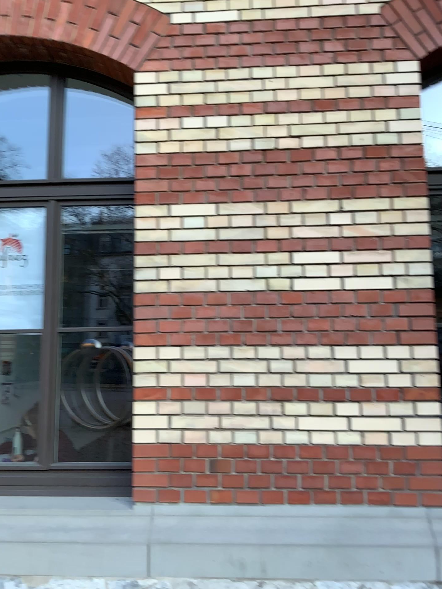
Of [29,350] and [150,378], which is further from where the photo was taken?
[29,350]

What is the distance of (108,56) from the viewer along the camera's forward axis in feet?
9.20

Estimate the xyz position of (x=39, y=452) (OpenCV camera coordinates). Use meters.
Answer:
(-1.04, 0.90, 2.81)

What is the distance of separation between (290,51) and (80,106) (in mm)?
2054

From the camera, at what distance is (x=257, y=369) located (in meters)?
2.57

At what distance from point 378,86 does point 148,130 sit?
50.8 inches

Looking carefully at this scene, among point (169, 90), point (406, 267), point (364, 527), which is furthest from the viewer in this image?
point (169, 90)

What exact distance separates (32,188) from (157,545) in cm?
213

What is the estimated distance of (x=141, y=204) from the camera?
269 cm

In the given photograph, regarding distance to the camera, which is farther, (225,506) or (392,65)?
(392,65)

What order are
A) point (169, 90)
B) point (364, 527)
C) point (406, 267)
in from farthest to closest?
point (169, 90) → point (406, 267) → point (364, 527)

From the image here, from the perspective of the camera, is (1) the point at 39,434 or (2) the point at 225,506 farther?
(1) the point at 39,434

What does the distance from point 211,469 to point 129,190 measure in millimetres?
1659

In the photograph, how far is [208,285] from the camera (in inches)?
103

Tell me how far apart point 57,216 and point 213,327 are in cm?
121

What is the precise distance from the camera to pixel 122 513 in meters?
2.48

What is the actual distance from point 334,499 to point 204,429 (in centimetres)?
73

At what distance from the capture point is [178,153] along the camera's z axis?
2711mm

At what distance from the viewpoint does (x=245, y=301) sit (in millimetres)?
2608

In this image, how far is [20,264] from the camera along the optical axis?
9.88 ft

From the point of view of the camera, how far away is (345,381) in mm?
2536

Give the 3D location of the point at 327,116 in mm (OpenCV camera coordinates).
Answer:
(584, -980, 2699)

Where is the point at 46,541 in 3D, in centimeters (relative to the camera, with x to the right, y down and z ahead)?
(-86, 121, 243)
